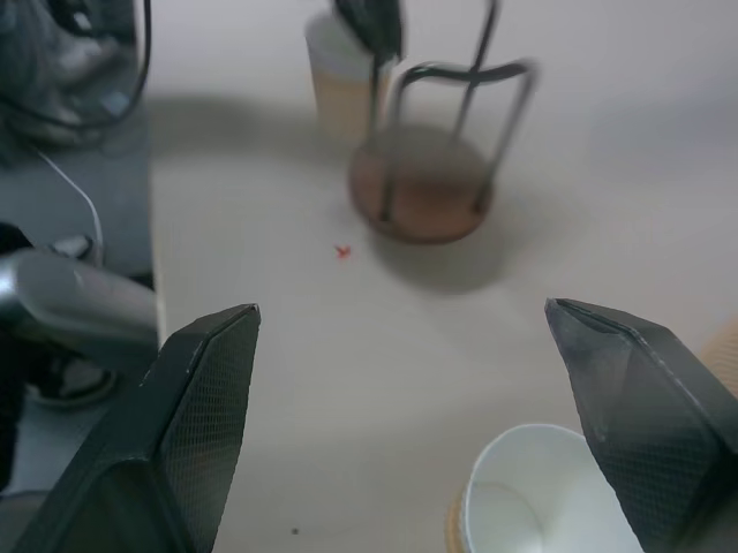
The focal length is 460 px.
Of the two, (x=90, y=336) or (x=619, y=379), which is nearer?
(x=619, y=379)

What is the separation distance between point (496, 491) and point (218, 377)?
224 millimetres

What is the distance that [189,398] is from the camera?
64mm

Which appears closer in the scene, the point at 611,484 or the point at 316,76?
the point at 611,484

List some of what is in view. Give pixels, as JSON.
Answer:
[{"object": "holder", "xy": [432, 190]}]

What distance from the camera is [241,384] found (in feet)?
0.290

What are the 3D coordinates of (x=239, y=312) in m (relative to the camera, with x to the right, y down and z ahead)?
(-0.025, 0.007, 0.091)

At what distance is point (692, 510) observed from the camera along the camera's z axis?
61 millimetres

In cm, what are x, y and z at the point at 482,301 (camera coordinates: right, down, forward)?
(8.4, 1.8, 32.1)

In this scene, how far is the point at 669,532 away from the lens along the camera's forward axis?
65 millimetres

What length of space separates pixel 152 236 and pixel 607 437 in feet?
1.065

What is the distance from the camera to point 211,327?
7.9 centimetres

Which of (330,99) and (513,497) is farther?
(330,99)

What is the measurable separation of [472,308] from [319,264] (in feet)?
0.365

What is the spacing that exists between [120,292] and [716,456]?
1.682ft

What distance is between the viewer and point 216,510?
7.2 cm

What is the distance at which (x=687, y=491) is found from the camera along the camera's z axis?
0.203 feet

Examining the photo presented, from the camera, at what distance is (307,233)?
0.338m
